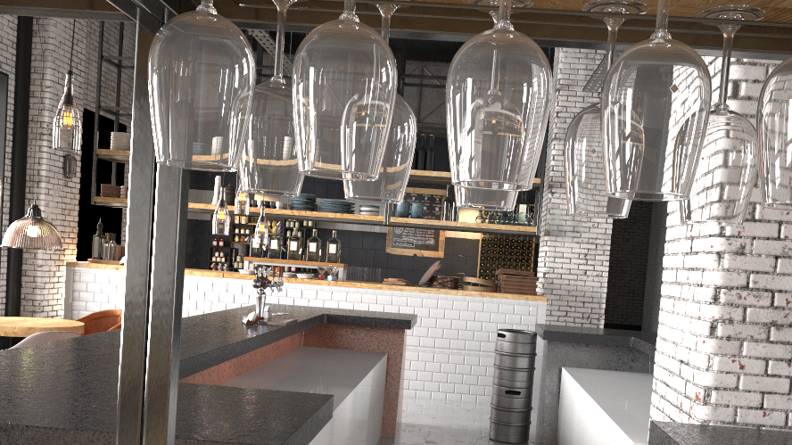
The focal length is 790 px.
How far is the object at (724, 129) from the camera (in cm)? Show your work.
Edges: (736, 5), (715, 221)
Real size ≈ 28.1 cm
Apparent size = sqrt((736 - 715)^2 + (221 - 5)^2) = 217 px
Distance = focal length * real size / apparent size = 790 * 28.1 / 217 = 102.3 cm
